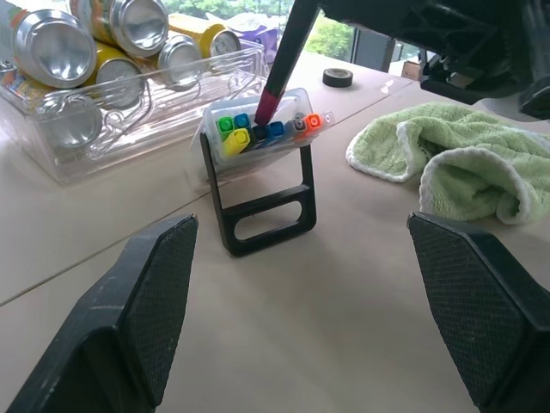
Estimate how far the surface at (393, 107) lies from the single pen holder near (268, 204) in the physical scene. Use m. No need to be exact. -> 0.32 m
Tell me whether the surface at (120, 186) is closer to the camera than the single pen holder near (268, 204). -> No
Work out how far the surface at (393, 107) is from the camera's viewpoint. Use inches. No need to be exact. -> 19 in
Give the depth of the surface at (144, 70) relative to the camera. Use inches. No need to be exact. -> 14 in
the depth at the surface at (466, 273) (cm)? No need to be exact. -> 7 cm
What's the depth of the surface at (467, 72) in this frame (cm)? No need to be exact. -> 15 cm
